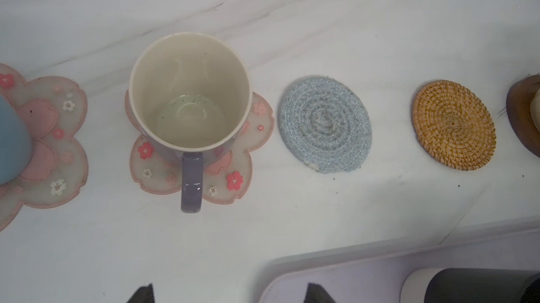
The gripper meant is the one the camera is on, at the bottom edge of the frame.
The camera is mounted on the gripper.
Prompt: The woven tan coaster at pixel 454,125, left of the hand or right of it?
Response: Right, that's it.

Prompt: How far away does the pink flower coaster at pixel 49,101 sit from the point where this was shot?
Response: Maybe 25.8 cm.

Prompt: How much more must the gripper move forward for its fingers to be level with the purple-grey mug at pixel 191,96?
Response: Roughly 20.4 cm ahead of the tips.

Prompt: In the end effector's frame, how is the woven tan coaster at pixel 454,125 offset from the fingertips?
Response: Move 26.6 cm to the right, 2.9 cm down and 23.3 cm forward.

